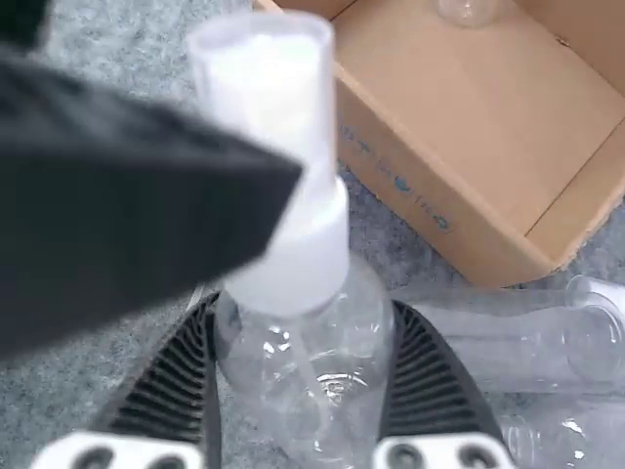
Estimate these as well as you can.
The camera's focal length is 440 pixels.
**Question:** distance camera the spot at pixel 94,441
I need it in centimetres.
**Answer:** 8.0 cm

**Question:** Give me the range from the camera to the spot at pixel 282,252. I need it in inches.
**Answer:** 3.4 in

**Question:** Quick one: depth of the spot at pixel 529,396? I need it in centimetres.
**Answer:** 19.9 cm

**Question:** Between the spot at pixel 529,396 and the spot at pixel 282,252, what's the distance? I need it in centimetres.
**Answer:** 16.8 cm

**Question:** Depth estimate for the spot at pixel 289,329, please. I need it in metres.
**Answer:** 0.102 m

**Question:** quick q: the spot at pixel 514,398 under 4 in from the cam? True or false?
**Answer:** False

